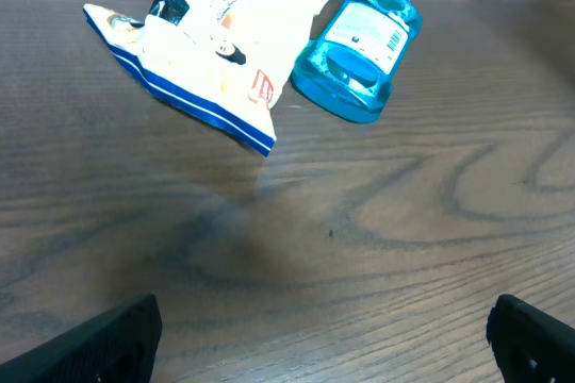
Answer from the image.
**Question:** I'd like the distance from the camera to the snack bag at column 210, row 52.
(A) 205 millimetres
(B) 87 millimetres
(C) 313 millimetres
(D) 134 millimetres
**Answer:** A

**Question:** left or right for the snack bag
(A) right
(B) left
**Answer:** B

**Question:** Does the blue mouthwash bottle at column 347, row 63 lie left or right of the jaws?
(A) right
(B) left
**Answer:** A

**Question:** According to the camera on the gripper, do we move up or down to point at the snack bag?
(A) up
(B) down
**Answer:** A

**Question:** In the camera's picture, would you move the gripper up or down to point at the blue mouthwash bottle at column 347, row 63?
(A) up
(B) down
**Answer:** A

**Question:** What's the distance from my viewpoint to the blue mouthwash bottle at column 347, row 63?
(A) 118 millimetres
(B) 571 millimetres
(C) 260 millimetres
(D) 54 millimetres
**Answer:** C

